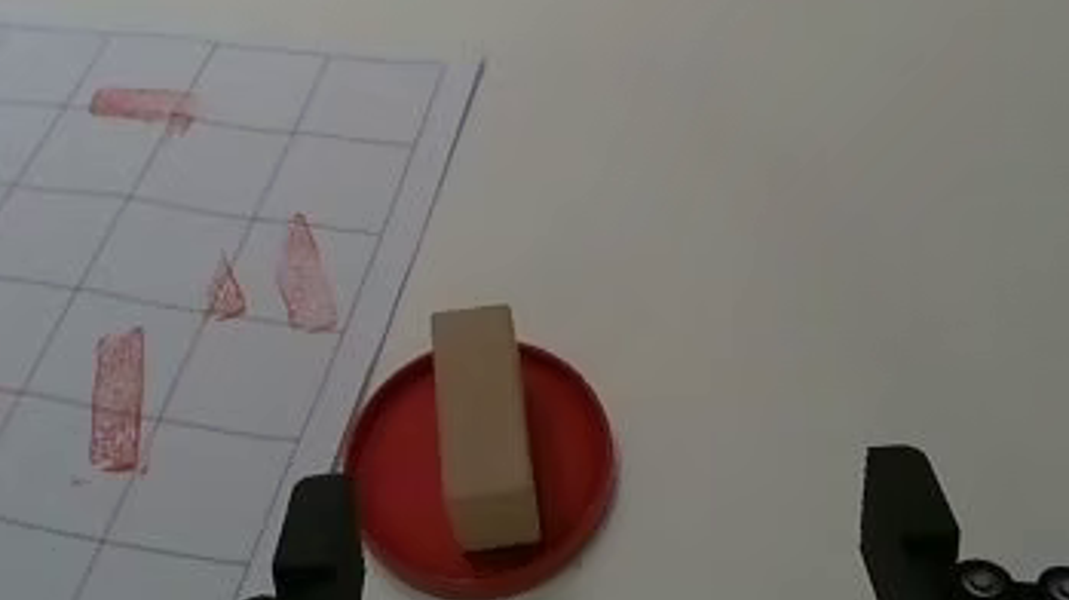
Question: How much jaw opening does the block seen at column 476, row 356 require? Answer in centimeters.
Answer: Around 1.8 centimeters

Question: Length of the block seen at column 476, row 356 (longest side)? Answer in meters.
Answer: Around 0.051 meters

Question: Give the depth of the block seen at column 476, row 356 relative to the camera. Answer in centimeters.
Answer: Around 26.5 centimeters

